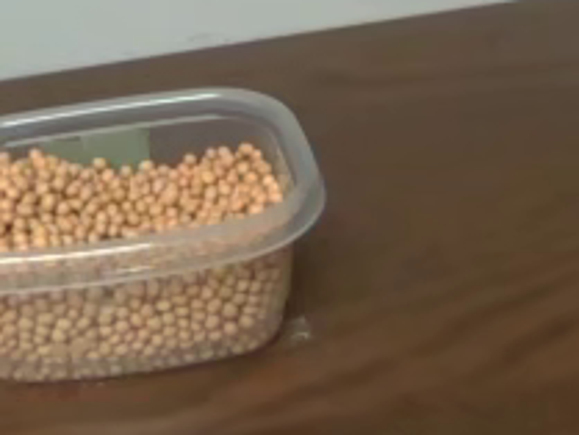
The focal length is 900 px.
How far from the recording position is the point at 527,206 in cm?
44.3

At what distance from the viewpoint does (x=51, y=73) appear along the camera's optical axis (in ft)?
1.97

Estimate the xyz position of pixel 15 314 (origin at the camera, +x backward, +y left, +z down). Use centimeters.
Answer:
(-31.7, 10.0, 3.5)

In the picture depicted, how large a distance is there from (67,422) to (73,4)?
0.34 meters

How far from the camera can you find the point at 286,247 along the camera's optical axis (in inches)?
13.04

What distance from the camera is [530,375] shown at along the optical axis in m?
0.35

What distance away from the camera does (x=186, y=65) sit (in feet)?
1.96

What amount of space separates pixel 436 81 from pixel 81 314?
0.31 metres

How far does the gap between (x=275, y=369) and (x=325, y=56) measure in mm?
297

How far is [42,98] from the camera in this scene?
56.8 centimetres

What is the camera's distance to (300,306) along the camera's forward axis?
15.17 inches

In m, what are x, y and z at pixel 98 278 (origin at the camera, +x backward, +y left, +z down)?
(-0.300, 0.066, 0.021)

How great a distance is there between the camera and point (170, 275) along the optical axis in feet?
1.00

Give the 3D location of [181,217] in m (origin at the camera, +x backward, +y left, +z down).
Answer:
(-0.357, 0.044, 0.000)

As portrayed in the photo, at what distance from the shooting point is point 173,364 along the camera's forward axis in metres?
0.35
